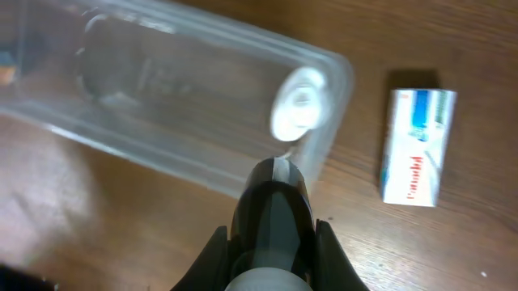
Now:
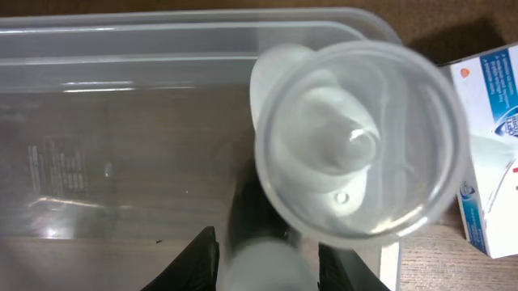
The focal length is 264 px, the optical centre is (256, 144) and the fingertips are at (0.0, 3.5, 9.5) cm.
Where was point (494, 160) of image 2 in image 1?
[403, 149]
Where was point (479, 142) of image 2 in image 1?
[399, 137]
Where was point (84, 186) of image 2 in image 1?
[169, 93]
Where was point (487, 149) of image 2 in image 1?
[401, 142]
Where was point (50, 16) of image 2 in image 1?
out of view
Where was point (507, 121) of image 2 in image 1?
[418, 130]
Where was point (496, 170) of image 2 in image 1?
[403, 155]
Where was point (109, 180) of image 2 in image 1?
[185, 94]
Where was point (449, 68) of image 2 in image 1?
[397, 91]
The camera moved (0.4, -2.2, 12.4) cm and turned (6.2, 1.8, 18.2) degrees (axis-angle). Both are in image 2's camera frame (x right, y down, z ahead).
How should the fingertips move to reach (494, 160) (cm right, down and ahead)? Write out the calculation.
Match in image 1: (403, 149)
Lens distortion: small
With the camera's turn undone = (403, 149) rotated by (-6.2, -1.8, -18.2) degrees = (391, 133)
Disparity in x = 391 - 494 = -103 px
Pixels from centre = 391 - 256 = 135 px
Depth = (focal length * move right - pixels from centre * move ahead) / disparity = (264 * 0.4 - 135 * 12.4) / (-103) = (105.6 - 1674) / (-103) = -1568.4 / (-103) = 15.2 cm
Right of the camera: about 13.9 cm
Down from the camera: about 0.9 cm
Offset = (right, down, depth) - fingertips = (13.9, 0.9, 15.2) - (0.0, 3.5, 9.5) = (13.9, -2.6, 5.7) cm
Between the fingers? no
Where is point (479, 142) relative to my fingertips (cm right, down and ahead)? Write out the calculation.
Match in image 1: (399, 137)
Lens distortion: small
With the camera's turn undone = (399, 137) rotated by (-6.2, -1.8, -18.2) degrees = (383, 123)
Disparity in x = 383 - 479 = -96 px
Pixels from centre = 383 - 256 = 127 px
Depth = (focal length * move right - pixels from centre * move ahead) / disparity = (264 * 0.4 - 127 * 12.4) / (-96) = (105.6 - 1574.8) / (-96) = -1469.2 / (-96) = 15.3 cm
Right of the camera: about 13.1 cm
Down from the camera: about -0.1 cm
Offset = (right, down, depth) - fingertips = (13.1, -0.1, 15.3) - (0.0, 3.5, 9.5) = (13.1, -3.6, 5.8) cm
Between the fingers? no
